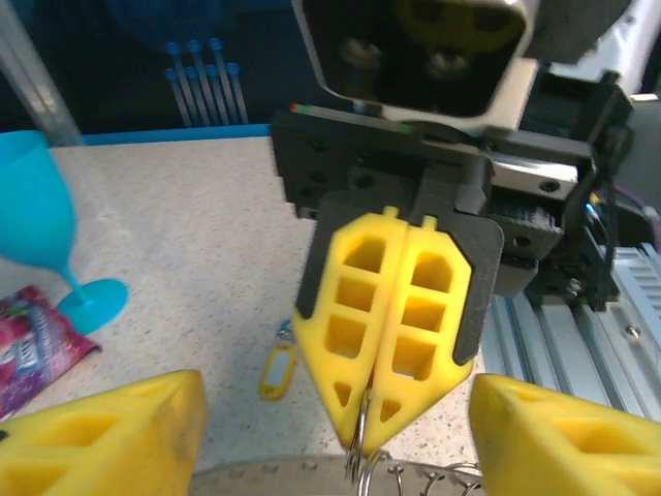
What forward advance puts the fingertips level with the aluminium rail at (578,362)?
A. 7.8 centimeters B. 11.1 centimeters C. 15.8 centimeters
C
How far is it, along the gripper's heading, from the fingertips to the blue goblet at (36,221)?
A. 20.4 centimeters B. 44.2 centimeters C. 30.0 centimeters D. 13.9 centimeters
A
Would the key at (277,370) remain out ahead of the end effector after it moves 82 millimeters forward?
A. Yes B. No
A
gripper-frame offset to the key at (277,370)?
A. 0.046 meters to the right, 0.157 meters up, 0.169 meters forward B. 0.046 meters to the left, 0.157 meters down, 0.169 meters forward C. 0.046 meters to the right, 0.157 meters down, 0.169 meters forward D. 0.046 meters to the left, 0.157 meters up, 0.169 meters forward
B
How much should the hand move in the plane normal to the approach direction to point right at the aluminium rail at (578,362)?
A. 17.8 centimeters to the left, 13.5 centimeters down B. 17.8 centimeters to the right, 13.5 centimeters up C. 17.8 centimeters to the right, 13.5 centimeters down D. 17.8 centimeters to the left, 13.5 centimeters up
C
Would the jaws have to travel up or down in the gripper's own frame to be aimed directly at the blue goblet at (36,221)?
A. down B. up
A
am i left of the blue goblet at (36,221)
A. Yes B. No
B
